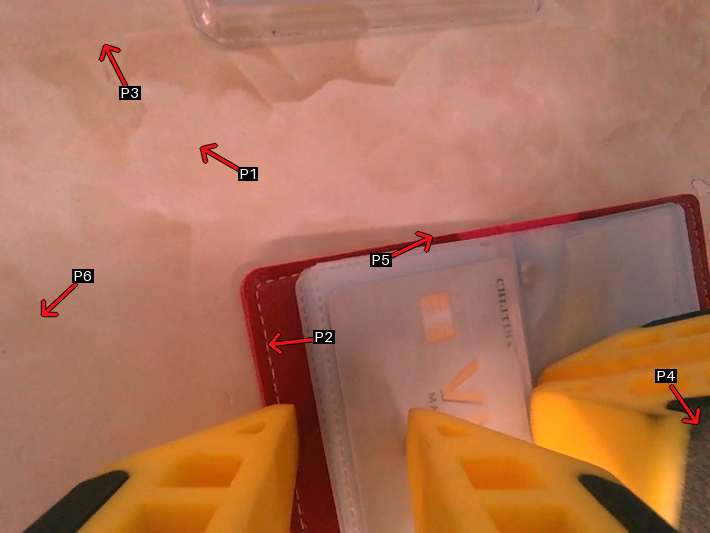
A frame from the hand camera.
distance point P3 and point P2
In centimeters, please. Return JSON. {"estimate_cm": 7.0}
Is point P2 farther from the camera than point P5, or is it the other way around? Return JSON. {"estimate": "point P5"}
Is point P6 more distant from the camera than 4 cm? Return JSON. {"estimate": true}
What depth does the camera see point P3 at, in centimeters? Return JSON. {"estimate_cm": 8.8}
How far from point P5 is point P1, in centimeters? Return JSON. {"estimate_cm": 6.0}
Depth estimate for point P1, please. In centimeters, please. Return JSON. {"estimate_cm": 9.4}
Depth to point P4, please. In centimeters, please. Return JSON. {"estimate_cm": 7.5}
